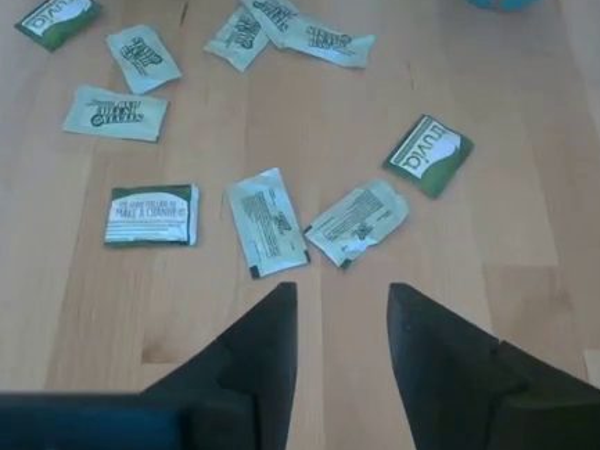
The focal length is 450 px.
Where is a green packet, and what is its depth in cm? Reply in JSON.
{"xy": [433, 150], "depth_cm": 28.9}
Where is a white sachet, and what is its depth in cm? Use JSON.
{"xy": [150, 68], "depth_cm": 30.9}
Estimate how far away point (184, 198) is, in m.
0.269
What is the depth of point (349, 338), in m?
0.241
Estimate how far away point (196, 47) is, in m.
0.320
